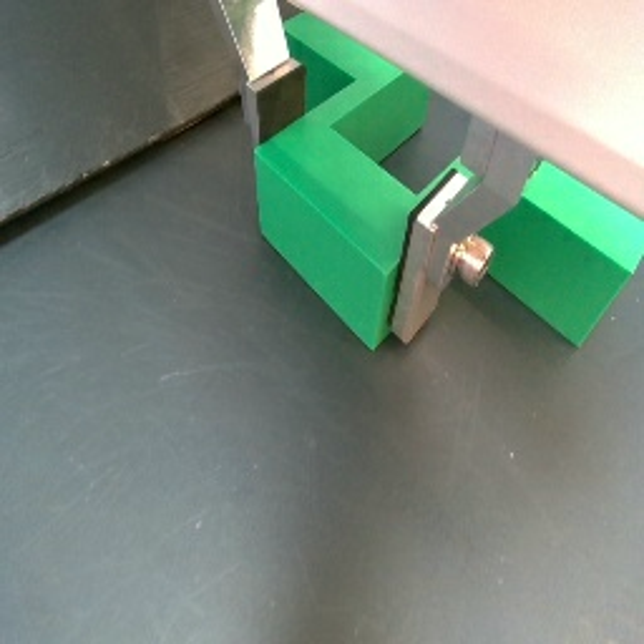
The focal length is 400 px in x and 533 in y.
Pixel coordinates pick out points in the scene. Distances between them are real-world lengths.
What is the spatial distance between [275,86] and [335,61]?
5.3 cm

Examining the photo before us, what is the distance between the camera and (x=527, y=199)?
5.62 inches

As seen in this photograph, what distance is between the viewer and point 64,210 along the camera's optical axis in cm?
16.7

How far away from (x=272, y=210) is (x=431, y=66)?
9.6 centimetres

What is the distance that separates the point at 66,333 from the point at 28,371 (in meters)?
0.014

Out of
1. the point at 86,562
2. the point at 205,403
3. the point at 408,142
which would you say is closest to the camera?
the point at 86,562

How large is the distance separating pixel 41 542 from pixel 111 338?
0.169ft

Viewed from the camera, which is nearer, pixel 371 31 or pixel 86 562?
pixel 371 31

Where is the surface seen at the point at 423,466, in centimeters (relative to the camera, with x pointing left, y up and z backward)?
(-3.3, -3.2, -11.8)

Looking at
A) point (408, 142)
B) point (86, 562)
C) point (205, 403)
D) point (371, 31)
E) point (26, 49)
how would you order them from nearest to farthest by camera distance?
point (371, 31), point (86, 562), point (205, 403), point (26, 49), point (408, 142)

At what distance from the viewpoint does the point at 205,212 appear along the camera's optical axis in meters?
0.168

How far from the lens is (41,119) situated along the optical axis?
15.6 cm

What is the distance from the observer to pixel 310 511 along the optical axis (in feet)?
0.366

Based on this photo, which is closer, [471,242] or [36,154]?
[471,242]

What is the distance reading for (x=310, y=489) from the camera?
0.114m

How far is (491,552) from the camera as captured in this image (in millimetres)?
107

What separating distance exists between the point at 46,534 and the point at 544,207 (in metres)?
0.176

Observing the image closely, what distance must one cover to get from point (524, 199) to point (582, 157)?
0.091 metres

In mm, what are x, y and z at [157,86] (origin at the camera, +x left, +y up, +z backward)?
(72, 82, -179)

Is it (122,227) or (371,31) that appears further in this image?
(122,227)

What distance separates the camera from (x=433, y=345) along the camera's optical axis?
13.9cm

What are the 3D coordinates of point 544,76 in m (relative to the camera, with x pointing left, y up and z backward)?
(-0.035, 0.029, -0.060)

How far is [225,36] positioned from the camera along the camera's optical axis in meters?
0.139
